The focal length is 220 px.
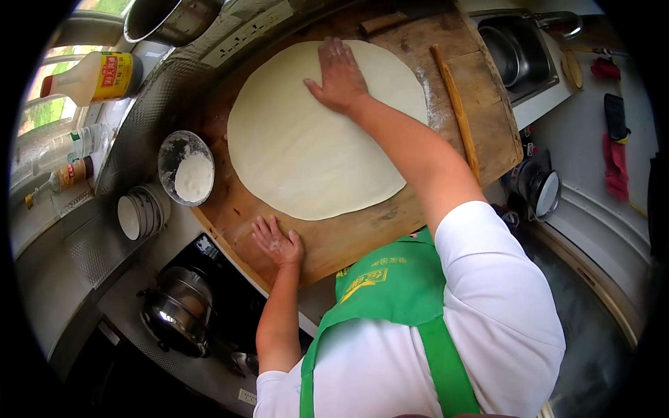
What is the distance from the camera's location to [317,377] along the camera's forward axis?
0.702 ft

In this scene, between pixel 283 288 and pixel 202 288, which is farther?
pixel 202 288

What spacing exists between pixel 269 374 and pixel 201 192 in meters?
0.441

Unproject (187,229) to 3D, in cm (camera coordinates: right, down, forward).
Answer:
(-53.6, 8.0, 62.9)

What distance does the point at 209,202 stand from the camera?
525 millimetres

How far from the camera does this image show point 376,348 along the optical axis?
19.6cm

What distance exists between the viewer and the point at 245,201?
528mm

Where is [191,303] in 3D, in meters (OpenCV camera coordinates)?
(-0.492, 0.326, 0.547)

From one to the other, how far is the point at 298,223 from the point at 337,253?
14.4 cm

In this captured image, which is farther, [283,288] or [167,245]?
[167,245]

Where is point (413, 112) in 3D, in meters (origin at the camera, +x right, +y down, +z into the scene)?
(0.177, -0.222, 0.449)

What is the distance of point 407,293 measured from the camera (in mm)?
256

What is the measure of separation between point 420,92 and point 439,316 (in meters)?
0.460

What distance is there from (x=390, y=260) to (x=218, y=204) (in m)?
0.464

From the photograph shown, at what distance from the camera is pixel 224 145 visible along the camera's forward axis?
0.463 m

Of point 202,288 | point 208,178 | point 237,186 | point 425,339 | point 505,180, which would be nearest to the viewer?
point 425,339

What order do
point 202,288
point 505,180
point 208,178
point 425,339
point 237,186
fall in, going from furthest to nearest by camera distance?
point 505,180, point 202,288, point 237,186, point 208,178, point 425,339

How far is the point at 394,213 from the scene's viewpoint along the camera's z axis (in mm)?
553

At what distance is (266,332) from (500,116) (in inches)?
31.52

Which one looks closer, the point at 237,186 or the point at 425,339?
the point at 425,339

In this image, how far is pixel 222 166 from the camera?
48.6 cm

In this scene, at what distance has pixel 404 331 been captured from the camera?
0.193m

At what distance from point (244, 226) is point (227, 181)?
5.30 inches
